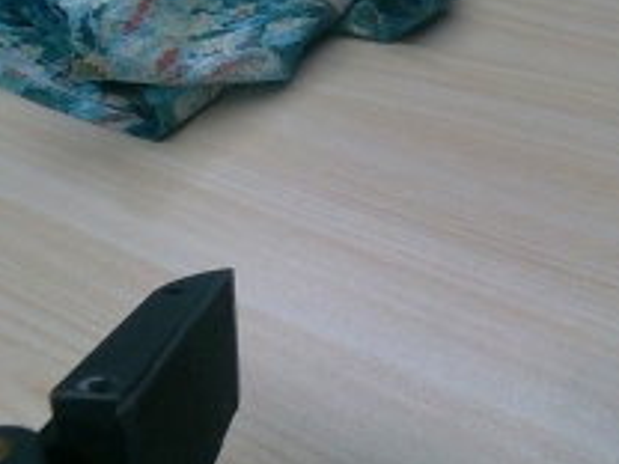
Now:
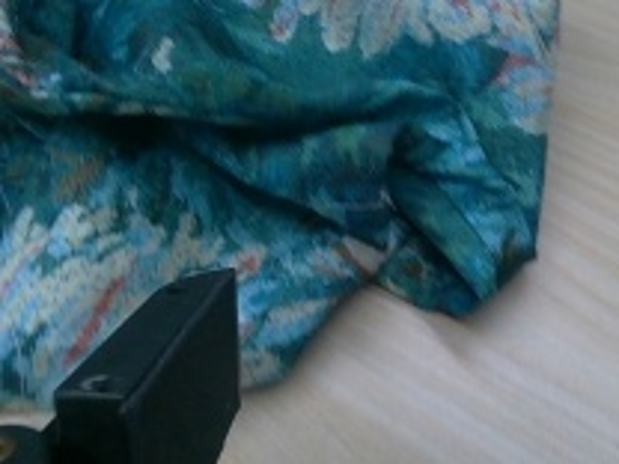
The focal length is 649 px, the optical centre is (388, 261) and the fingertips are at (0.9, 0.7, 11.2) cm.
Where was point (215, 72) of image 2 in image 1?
out of view
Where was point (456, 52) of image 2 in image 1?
out of view
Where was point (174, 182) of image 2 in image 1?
out of view
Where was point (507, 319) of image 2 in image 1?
[450, 38]
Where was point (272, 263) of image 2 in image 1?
[261, 8]
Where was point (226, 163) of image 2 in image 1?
out of view
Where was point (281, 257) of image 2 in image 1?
[267, 4]
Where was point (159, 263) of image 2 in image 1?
out of view
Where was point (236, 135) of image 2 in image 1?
out of view
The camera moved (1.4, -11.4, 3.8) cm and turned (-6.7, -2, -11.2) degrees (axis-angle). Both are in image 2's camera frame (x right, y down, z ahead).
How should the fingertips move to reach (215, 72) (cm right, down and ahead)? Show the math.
Match in image 1: out of view, so can't triangulate
Depth ≈ 14.3 cm
Right of the camera = (x − centre x) × depth / focal length = (215 − 388) × 14.3 / 649 = -3.8 cm
Down from the camera = (y − centre y) × depth / focal length = (72 − 261) × 14.3 / 649 = -4.2 cm
From the fingertips = (right, down, depth) − fingertips = (-3.8, -4.2, 14.3) − (0.9, 0.7, 11.2) = (-4.7, -4.9, 3.1) cm
Between the fingers? no
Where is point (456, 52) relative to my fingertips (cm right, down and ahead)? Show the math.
Match in image 1: out of view, so can't triangulate
Depth ≈ 18.0 cm
Right of the camera = (x − centre x) × depth / focal length = (456 − 388) × 18.0 / 649 = 1.9 cm
Down from the camera = (y − centre y) × depth / focal length = (52 − 261) × 18.0 / 649 = -5.8 cm
From the fingertips = (right, down, depth) − fingertips = (1.9, -5.8, 18.0) − (0.9, 0.7, 11.2) = (1.0, -6.5, 6.8) cm
Between the fingers? no
